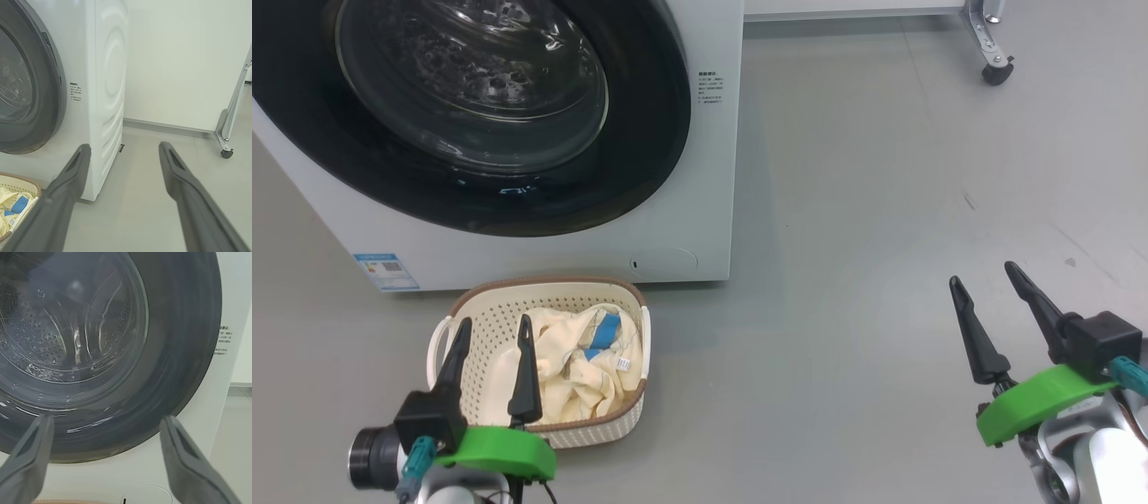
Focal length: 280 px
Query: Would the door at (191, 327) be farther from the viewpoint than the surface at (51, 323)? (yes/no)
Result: No.
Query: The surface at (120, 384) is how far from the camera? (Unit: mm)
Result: About 475 mm.
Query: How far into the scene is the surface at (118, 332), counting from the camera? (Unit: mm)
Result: About 462 mm.
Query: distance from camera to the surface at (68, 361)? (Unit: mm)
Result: About 495 mm.
